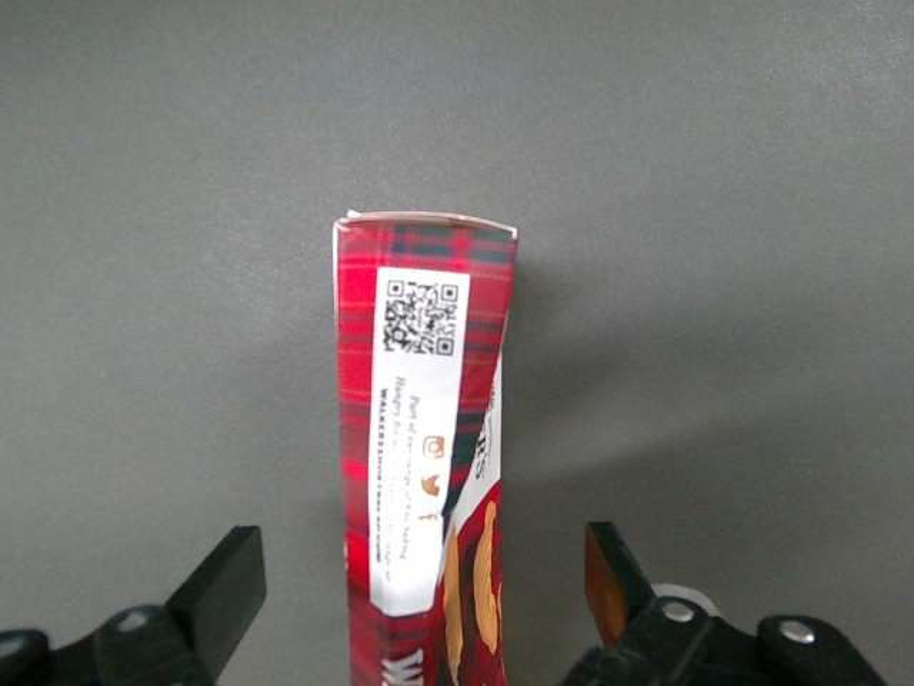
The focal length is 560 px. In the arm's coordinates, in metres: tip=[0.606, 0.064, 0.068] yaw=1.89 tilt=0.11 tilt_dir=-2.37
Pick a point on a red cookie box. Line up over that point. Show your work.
Red cookie box: pixel (424, 458)
Going straight down, the gripper lands at: (419, 527)
Offset right in the picture ≈ 0.007 m
Offset up in the picture ≈ 0.034 m
Picture right, in the arm's axes = (cos(yaw), sin(yaw)) = (cos(1.89), sin(1.89)) = (-0.314, 0.949)
Picture up, in the arm's axes = (-sin(yaw), cos(yaw)) = (-0.949, -0.314)
Move = offset right × picture right + offset up × picture up = 0.007 × (-0.314, 0.949) + 0.034 × (-0.949, -0.314) = (-0.034, -0.004) m
New position = tip + move = (0.606, 0.064) + (-0.034, -0.004) = (0.572, 0.060) m
Length of the move = √((-0.034)² + (-0.004)²) = 0.034 m
Lined up before moving (within 0.02 m)? 0.034 ≥ 0.02, so no
